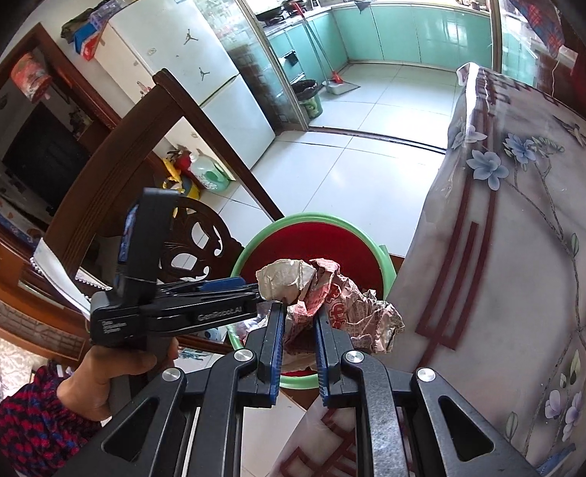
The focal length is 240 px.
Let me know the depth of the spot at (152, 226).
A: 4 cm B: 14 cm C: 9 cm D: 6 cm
B: 14 cm

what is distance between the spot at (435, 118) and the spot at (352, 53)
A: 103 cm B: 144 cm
B: 144 cm

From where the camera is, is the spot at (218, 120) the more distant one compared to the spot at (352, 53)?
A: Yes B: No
B: No

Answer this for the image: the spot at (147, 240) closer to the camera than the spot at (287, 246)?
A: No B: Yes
B: Yes

